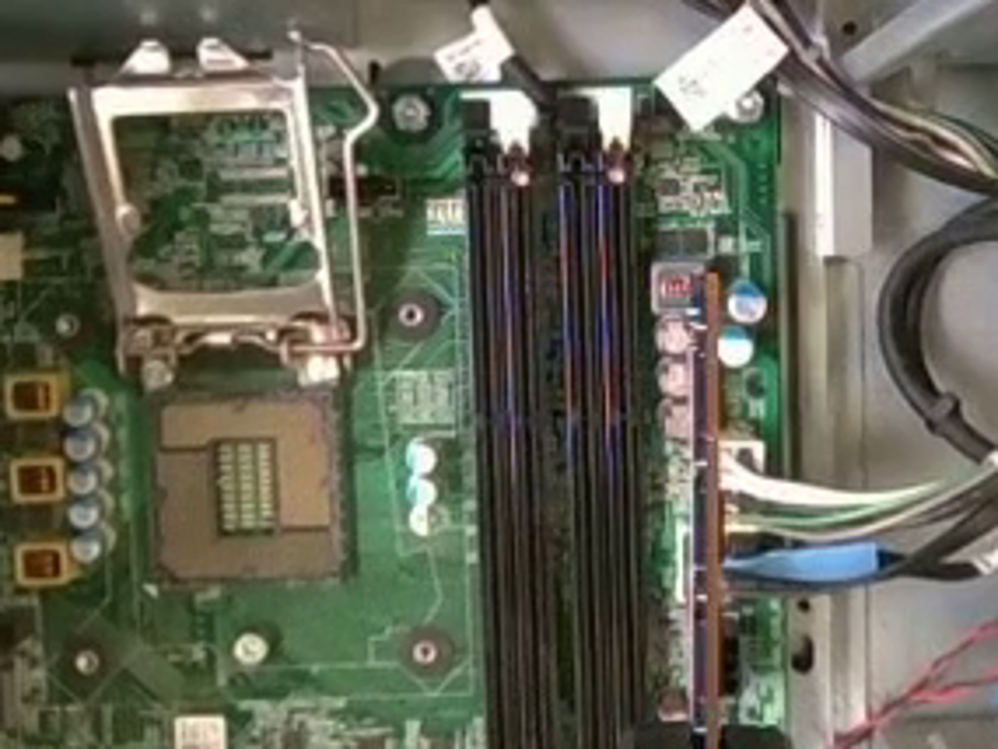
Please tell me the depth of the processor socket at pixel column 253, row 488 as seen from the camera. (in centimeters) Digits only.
30.4
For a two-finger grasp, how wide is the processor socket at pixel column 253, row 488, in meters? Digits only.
0.040
